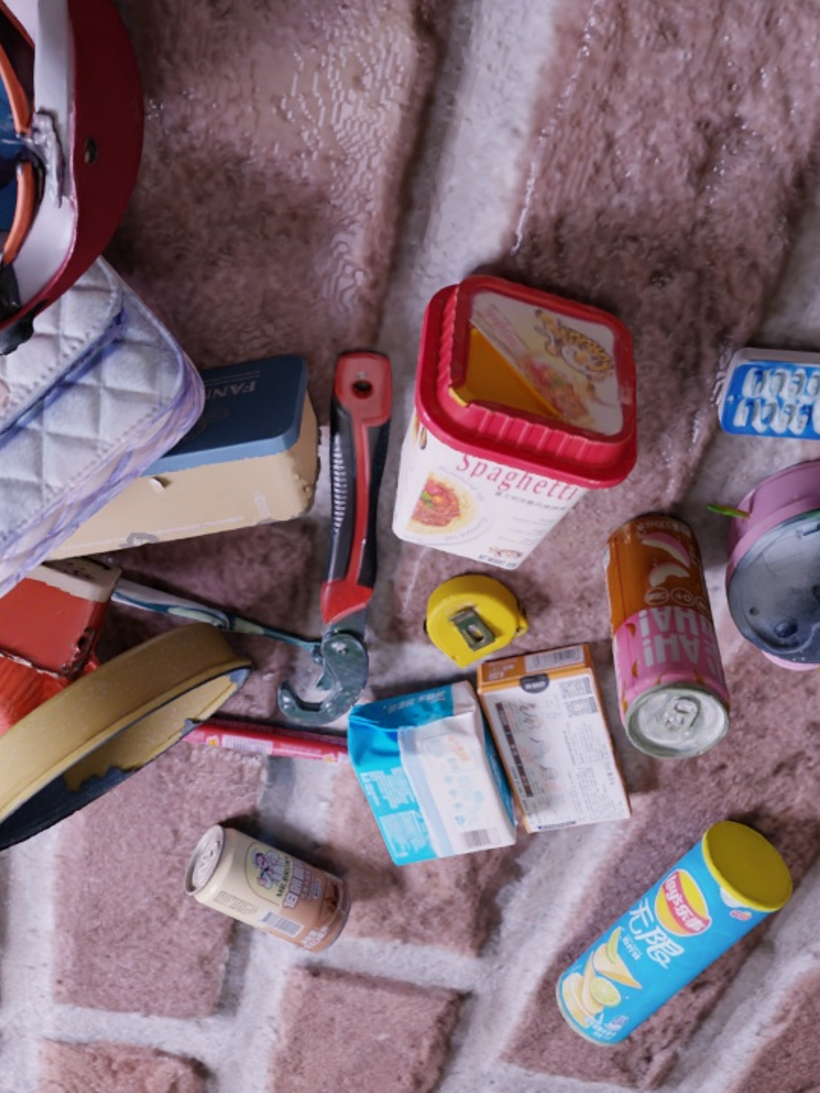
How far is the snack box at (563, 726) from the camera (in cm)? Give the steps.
Edge pixels: (528, 652), (573, 826)
True size across the line of sight ≈ 12.1 cm
Size in pixels = √((573 - 528)² + (826 - 652)²) = 180 px
Focal length ≈ 1390 px
Depth = focal length × true size / size in pixels = 1390 × 12.1 / 180 = 93.4 cm
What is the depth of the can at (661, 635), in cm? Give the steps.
Edge pixels: (653, 512), (680, 758)
True size across the line of sight ≈ 14.0 cm
Size in pixels = √((680 - 653)² + (758 - 512)²) = 247 px
Depth = focal length × true size / size in pixels = 1390 × 14.0 / 247 = 78.8 cm
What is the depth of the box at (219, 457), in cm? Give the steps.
Edge pixels: (49, 553), (311, 505)
True size across the line of sight ≈ 14.7 cm
Size in pixels = √((311 - 49)² + (553 - 505)²) = 266 px
Depth = focal length × true size / size in pixels = 1390 × 14.7 / 266 = 76.8 cm
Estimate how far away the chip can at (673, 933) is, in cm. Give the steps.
Edge pixels: (574, 1032), (768, 841)
True size across the line of sight ≈ 20.2 cm
Size in pixels = √((768 - 574)² + (1032 - 841)²) = 272 px
Depth = focal length × true size / size in pixels = 1390 × 20.2 / 272 = 103.2 cm
